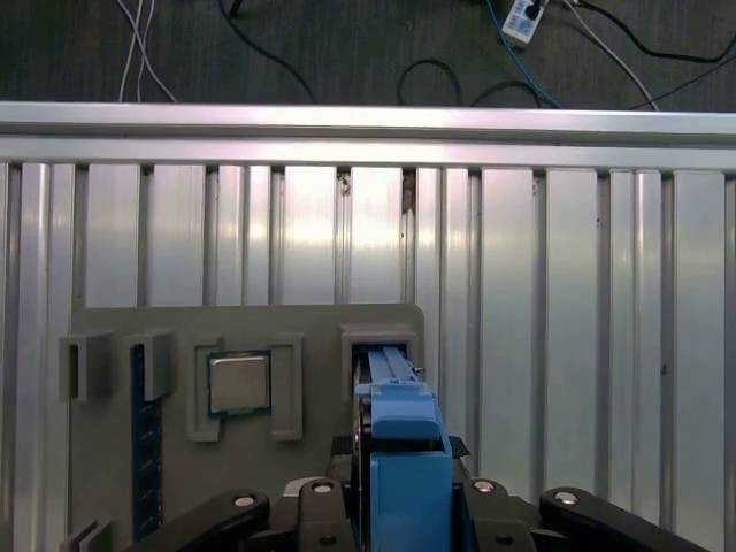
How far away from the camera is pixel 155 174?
0.277 m

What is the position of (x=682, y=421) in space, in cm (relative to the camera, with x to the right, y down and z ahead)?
(19.5, 8.6, 27.7)

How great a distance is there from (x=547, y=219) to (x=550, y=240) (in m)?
0.013

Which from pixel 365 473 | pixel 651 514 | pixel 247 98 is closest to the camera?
pixel 365 473

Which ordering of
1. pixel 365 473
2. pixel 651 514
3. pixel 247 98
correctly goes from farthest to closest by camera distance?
pixel 247 98 → pixel 651 514 → pixel 365 473

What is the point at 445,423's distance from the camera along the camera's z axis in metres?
0.274

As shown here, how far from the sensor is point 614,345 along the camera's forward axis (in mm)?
278

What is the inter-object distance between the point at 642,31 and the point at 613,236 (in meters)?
1.183

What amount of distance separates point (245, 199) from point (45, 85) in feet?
3.939

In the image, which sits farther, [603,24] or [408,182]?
[603,24]

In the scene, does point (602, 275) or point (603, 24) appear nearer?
point (602, 275)

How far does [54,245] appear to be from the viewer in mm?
275

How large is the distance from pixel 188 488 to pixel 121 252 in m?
0.146

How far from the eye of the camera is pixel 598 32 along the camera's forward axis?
1.136 meters

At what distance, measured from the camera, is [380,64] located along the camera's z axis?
1128 millimetres

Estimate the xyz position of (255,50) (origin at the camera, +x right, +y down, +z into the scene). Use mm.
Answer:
(-272, -575, 1127)

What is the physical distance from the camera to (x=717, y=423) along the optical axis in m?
0.277

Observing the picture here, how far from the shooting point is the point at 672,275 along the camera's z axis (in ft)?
0.920

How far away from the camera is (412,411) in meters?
0.126

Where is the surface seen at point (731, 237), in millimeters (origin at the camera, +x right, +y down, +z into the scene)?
(229, -27, 282)

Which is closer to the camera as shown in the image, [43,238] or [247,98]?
[43,238]

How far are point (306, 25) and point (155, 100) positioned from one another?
418 millimetres

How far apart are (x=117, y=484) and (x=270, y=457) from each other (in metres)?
0.091
